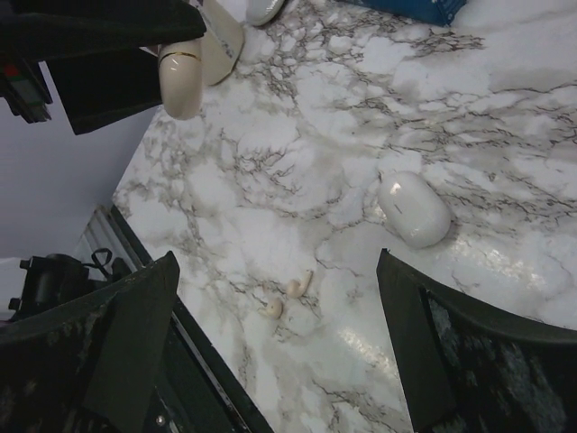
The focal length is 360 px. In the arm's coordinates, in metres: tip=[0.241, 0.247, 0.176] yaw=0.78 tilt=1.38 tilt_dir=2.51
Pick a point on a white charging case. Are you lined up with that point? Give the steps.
White charging case: pixel (413, 207)
Where the gripper would land, going straight down: (418, 318)
Offset right in the picture: about 0.019 m
Offset up in the picture: about 0.074 m
Picture right, in the arm's axes = (cos(yaw), sin(yaw)) = (cos(0.78), sin(0.78)) = (0.711, 0.703)
Picture up, in the arm's axes = (-sin(yaw), cos(yaw)) = (-0.703, 0.711)
Move = offset right * picture right + offset up * picture up = 0.019 * (0.711, 0.703) + 0.074 * (-0.703, 0.711) = (-0.039, 0.066) m
Goal = tip + move = (0.241, 0.247) + (-0.039, 0.066) = (0.202, 0.313) m
Length of the move = sqrt((-0.039)^2 + 0.066^2) = 0.077 m
Lined up (within 0.02 m)? 0.077 >= 0.02, so no
